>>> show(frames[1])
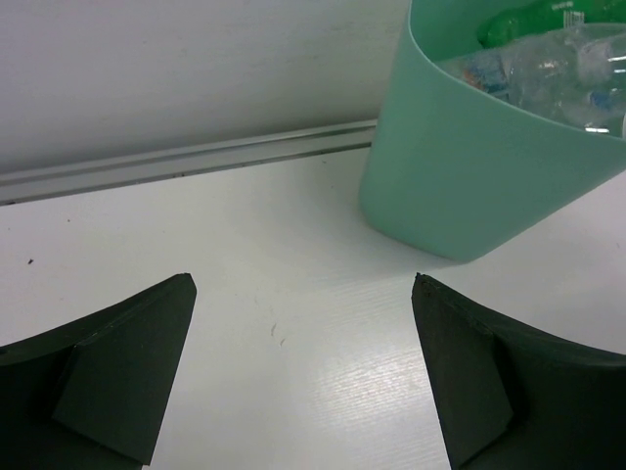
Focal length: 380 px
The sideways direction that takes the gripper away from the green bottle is left.
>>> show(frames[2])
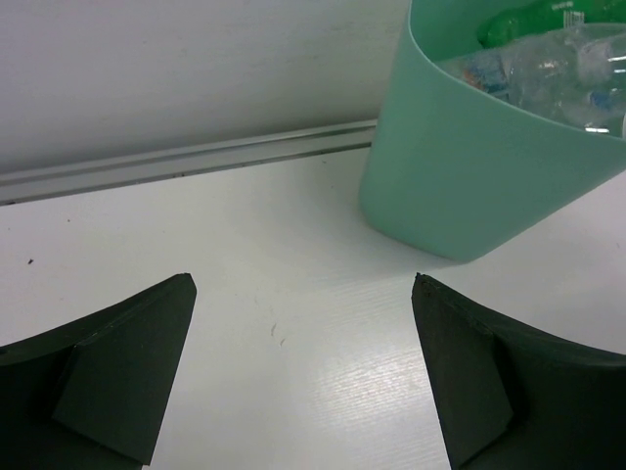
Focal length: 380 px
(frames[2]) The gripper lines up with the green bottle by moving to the right.
